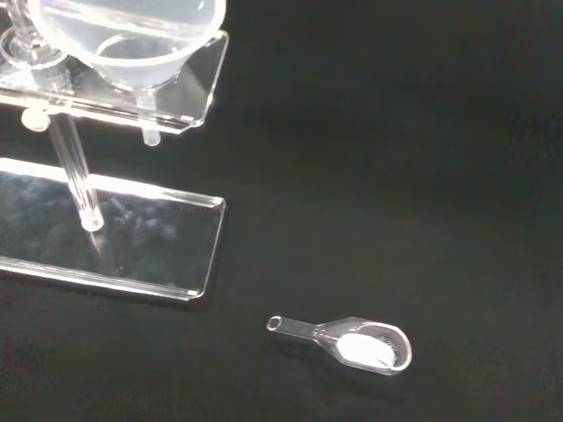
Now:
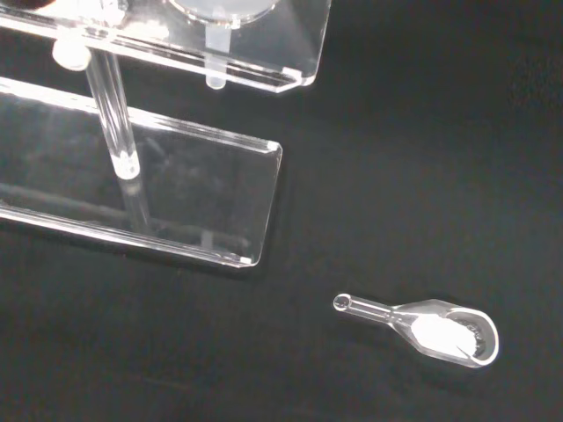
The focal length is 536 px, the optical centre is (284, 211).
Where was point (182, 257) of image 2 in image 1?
[137, 293]
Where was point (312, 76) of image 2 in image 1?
[200, 120]
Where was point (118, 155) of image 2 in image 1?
[83, 209]
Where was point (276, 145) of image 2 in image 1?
[221, 200]
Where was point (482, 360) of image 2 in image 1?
[397, 366]
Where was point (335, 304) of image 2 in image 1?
[268, 325]
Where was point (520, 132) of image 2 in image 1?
[430, 182]
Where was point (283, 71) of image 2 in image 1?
[181, 118]
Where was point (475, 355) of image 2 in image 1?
[392, 365]
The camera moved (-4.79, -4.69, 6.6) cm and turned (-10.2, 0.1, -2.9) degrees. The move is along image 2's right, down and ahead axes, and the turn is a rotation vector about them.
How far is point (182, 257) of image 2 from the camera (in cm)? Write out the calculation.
Same point in image 1: (137, 293)
Lens distortion: small
Corrected for the turn = (137, 293) rotated by (10.2, -0.1, 2.9) degrees = (136, 190)
Disparity in y = 190 - 257 = -67 px
Pixels from centre = 190 - 211 = -21 px
Depth = (focal length * move down - pixels from centre * move ahead) / disparity = (536 * (-4.69) - (-21) * 6.6) / (-67) = (-2513.84 - (-138.6)) / (-67) = -2375.24 / (-67) = 35.5 cm
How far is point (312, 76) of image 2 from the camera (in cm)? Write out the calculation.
Same point in image 1: (200, 120)
Lens distortion: small
Corrected for the turn = (200, 120) rotated by (10.2, -0.1, 2.9) degrees = (202, 13)
Disparity in x = 202 - 312 = -110 px
Pixels from centre = 202 - 284 = -82 px
Depth = (focal length * move right - pixels from centre * move ahead) / disparity = (536 * (-4.79) - (-82) * 6.6) / (-110) = (-2567.44 - (-541.2)) / (-110) = -2026.24 / (-110) = 18.4 cm
